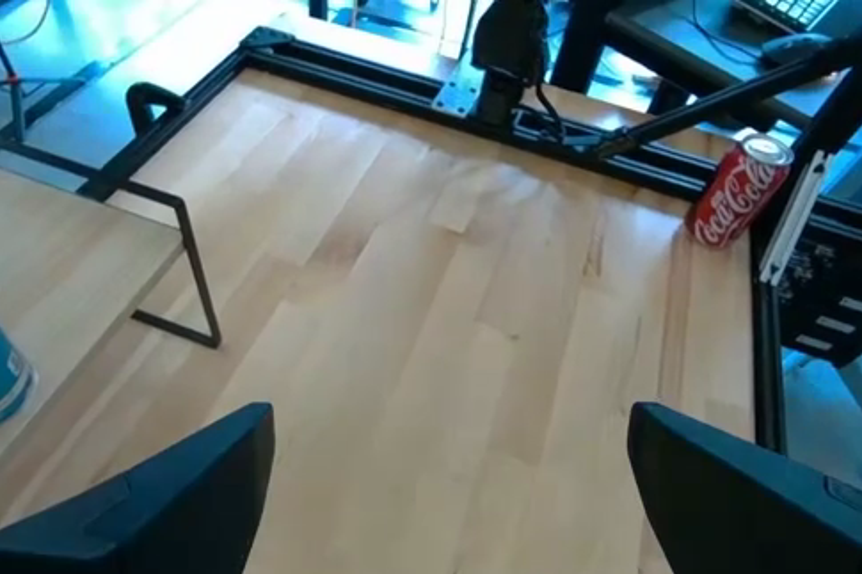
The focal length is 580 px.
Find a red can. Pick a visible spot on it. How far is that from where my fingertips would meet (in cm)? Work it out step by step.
Where the fingertips would meet: pixel (446, 426), depth ~ 11.0 cm
Red can: pixel (752, 169), depth ~ 60.4 cm
Ahead = object depth - fingertip depth = 60.4 - 11.0 = 49.4 cm
Right of the fingertips ~ 37.1 cm
Down from the fingertips ~ -18.4 cm
Straight-line distance = sqrt(ahead**2 + right**2 + down**2) = sqrt(49.4**2 + 37.1**2 + (-18.4)**2) = 64.5 cm
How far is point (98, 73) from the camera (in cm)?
225.3
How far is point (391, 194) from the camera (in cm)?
69.1
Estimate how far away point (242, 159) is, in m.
0.70
